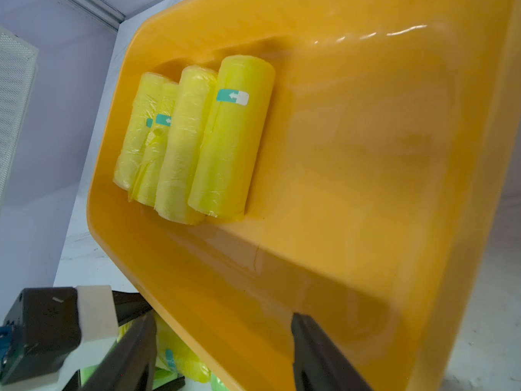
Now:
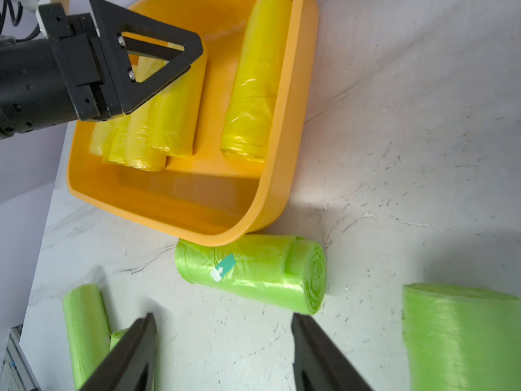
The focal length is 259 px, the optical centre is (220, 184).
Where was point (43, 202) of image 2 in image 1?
[66, 205]
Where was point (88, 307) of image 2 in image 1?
hidden
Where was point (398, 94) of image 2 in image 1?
out of view
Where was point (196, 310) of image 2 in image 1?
out of view
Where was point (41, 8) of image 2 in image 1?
moved
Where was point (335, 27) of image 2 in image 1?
hidden
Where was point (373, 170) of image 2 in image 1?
out of view
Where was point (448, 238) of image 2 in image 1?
out of view
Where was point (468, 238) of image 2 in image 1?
out of view
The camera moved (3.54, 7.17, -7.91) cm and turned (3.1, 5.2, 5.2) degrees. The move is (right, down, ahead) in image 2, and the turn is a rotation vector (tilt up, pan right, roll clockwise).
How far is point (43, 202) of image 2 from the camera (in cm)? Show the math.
In image 1: (66, 205)
Lens distortion: small
Corrected for the turn = (66, 205) rotated by (-3.1, -5.2, -5.2) degrees = (34, 237)
Parallax in y = 237 - 202 = 35 px
Pixels from centre = 237 - 184 = 53 px
Depth = (focal length · move down - pixels from centre · move ahead) / parallax = (259 · 7.17 - 53 · (-7.91)) / 35 = (1857.03 - (-419.23)) / 35 = 2276.26 / 35 = 65.0 cm
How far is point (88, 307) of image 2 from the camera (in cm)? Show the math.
In image 1: hidden, so can't triangulate
Depth by eye ≈ 36.4 cm
